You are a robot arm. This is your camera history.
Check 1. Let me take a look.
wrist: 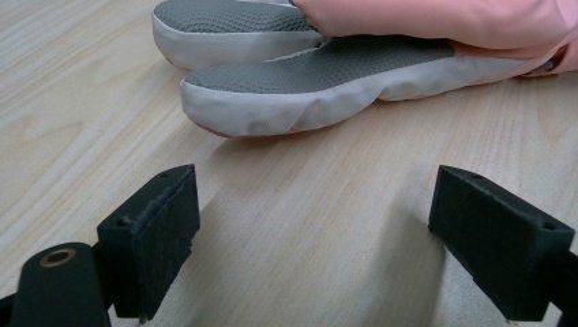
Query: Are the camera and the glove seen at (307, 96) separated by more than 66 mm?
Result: Yep.
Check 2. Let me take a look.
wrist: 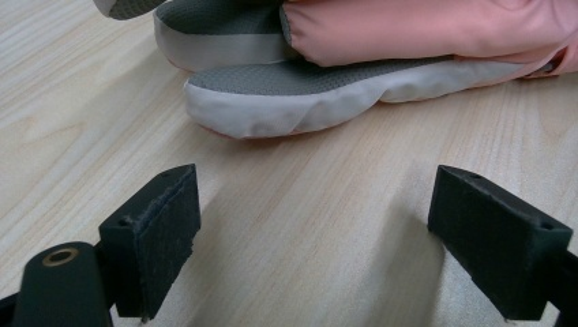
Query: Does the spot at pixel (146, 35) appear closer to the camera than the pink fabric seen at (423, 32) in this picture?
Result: Nope.
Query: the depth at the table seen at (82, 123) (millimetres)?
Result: About 123 mm.
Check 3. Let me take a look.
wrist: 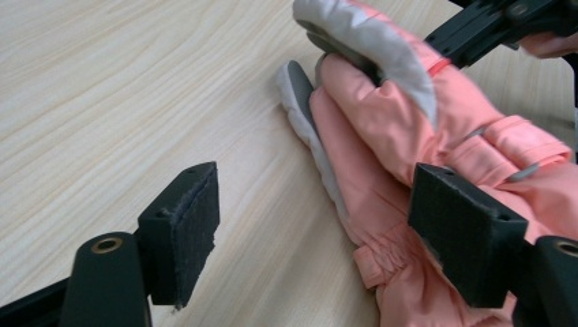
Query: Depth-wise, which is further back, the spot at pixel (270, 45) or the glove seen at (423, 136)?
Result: The spot at pixel (270, 45).
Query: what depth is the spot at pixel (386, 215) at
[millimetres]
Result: About 169 mm.
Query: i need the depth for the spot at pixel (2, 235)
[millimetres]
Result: About 155 mm.
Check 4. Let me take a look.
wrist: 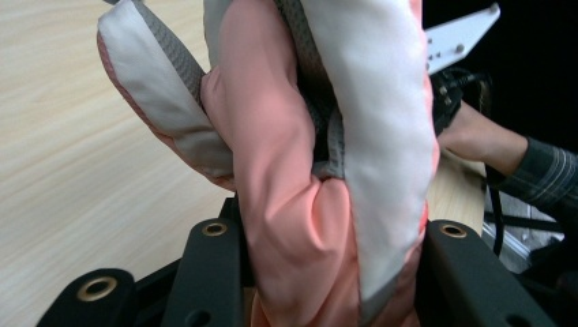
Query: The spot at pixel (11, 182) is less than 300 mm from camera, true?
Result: Yep.
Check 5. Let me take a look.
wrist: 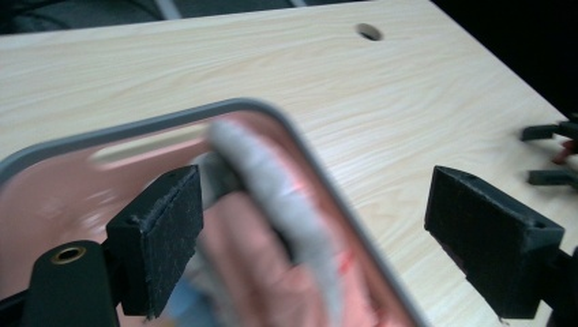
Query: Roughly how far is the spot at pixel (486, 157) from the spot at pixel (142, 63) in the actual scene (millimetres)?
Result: About 466 mm.
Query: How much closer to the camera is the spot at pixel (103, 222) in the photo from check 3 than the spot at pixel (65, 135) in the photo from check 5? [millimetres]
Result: 110 mm.
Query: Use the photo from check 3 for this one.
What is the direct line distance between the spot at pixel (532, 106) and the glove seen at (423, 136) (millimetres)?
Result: About 255 mm.
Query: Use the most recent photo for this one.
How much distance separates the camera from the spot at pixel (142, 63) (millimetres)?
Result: About 346 mm.
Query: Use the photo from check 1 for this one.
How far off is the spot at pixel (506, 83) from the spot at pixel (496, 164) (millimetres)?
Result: About 45 mm.
